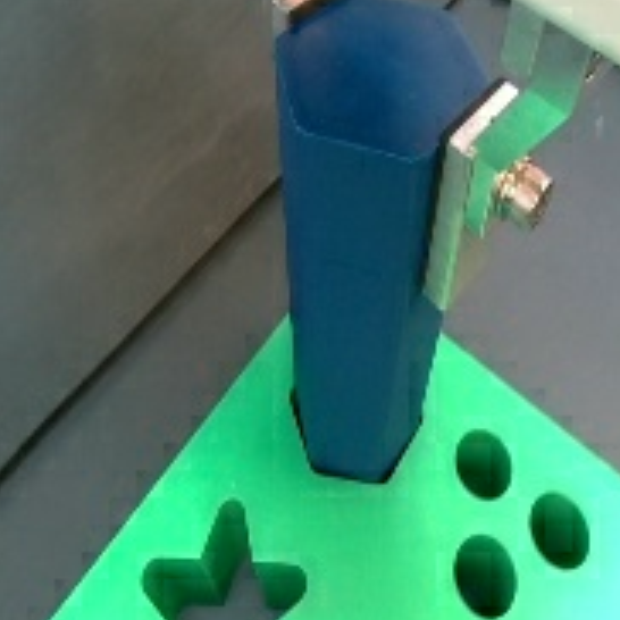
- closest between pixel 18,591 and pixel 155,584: Pixel 155,584.
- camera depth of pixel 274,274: 31cm.
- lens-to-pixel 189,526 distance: 19cm.
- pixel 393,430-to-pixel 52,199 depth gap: 10cm.
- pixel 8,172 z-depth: 26cm.
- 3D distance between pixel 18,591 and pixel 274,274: 17cm.
